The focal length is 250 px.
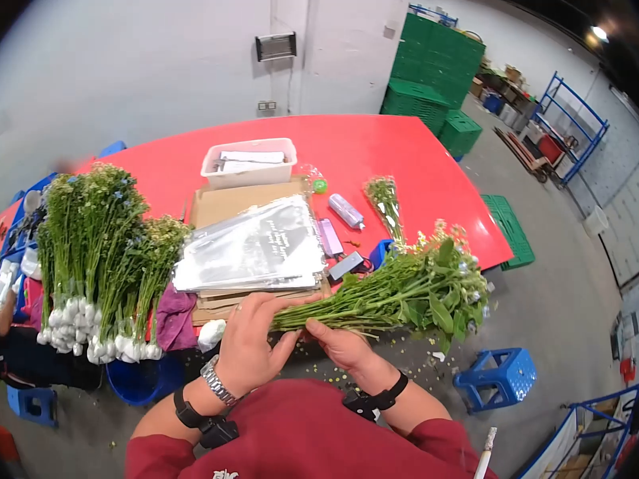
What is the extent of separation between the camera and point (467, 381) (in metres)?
1.29

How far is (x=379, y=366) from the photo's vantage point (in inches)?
13.67

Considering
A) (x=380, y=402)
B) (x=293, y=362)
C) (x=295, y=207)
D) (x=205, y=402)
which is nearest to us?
(x=205, y=402)

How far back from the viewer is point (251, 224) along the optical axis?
0.83m

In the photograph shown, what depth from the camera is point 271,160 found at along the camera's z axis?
3.690 feet

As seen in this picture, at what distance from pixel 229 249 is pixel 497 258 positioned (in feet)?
5.44

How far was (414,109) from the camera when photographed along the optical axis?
7.032ft

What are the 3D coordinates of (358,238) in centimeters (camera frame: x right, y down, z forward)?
(15.5, -0.5, 98.5)

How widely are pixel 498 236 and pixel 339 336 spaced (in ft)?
5.11

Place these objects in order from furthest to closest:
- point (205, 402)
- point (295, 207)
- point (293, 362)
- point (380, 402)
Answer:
1. point (293, 362)
2. point (295, 207)
3. point (380, 402)
4. point (205, 402)

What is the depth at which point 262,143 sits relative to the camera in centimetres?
114.8

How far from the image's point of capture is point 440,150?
5.280 feet

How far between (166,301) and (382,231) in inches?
34.54

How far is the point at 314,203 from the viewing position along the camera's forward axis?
3.427 feet

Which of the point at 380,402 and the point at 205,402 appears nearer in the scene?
the point at 205,402

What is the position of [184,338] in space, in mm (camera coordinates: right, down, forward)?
(-454, 332, 692)

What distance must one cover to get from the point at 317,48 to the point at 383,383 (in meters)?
2.30

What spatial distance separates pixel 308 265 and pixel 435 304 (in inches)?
22.08

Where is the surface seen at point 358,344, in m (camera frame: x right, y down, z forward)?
(0.060, 0.160, 0.348)

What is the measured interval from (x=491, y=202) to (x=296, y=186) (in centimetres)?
162.8

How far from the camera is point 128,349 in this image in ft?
1.90

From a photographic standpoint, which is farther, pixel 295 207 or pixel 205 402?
pixel 295 207
